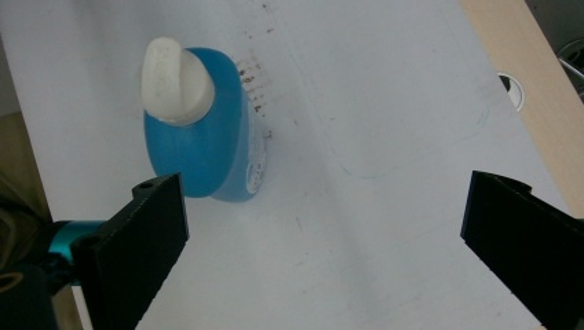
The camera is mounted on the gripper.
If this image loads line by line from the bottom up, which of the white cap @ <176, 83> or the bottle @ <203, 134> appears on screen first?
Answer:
the bottle
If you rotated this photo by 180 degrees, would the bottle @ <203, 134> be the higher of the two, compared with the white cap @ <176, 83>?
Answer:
yes
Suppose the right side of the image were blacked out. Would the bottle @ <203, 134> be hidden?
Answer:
no
